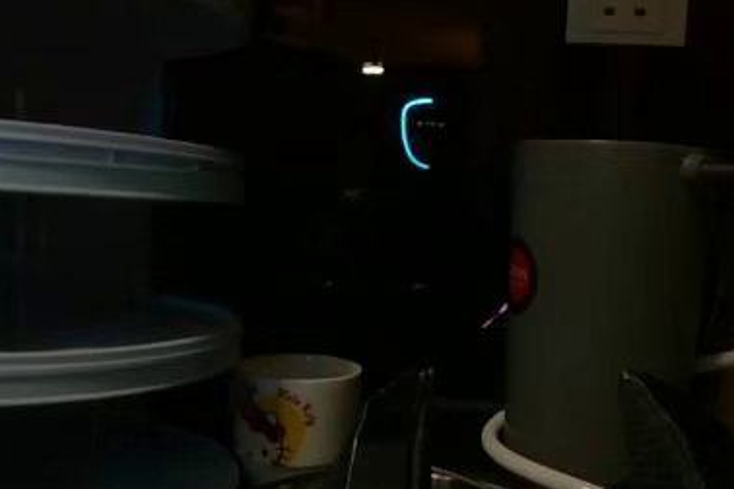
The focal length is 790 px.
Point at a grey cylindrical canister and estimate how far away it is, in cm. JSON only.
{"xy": [606, 257], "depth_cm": 44.5}
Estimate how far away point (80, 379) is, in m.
0.378
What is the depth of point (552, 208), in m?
0.458
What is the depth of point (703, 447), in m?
0.086
